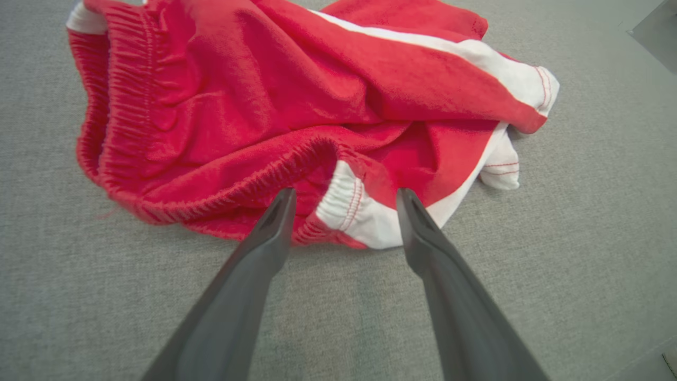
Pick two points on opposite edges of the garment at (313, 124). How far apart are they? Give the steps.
Physical size ≈ 27.5 cm
Edges: (82, 124), (543, 124)
Size in pixels = 543 - 82 = 461 px
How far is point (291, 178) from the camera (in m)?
0.117
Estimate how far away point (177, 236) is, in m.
0.126
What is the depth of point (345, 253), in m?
0.139
